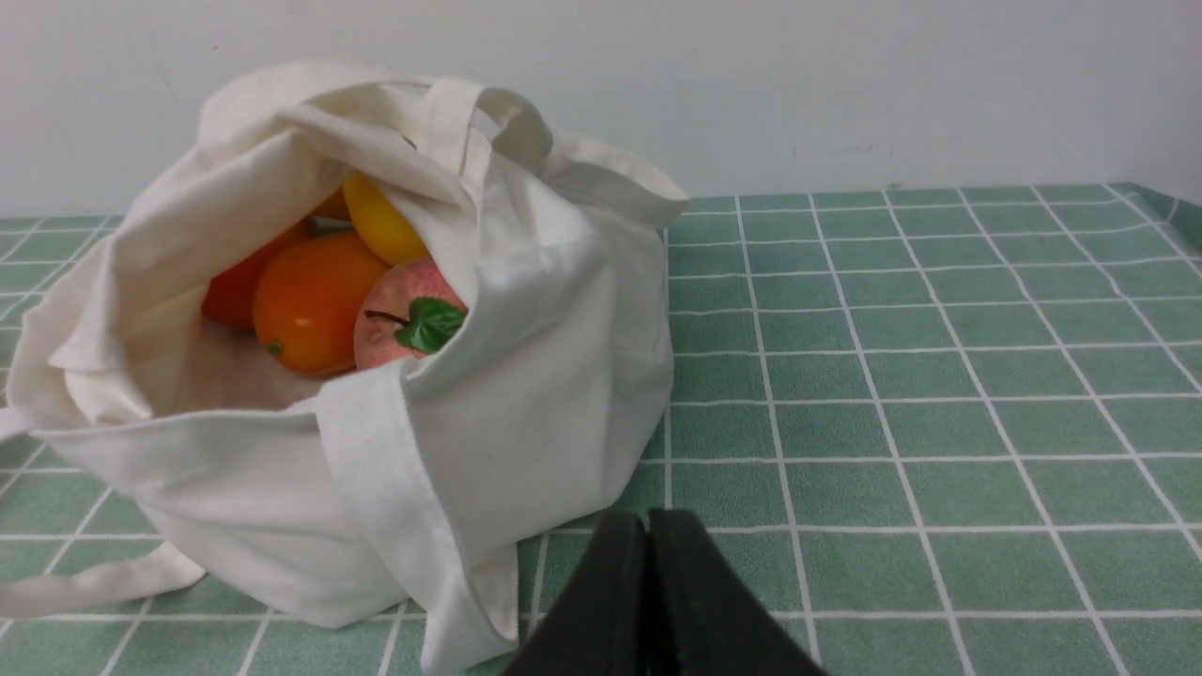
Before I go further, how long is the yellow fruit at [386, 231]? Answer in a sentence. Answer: The estimated length of the yellow fruit at [386, 231] is 4.2 cm.
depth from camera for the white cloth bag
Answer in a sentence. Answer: The white cloth bag appears at a camera distance of 22.3 cm.
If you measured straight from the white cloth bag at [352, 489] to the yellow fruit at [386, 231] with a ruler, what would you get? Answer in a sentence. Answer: Taking depth into account, the white cloth bag at [352, 489] and the yellow fruit at [386, 231] are 17.7 cm apart.
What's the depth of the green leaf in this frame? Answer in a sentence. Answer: The z-distance from the camera to the green leaf is 34.2 cm.
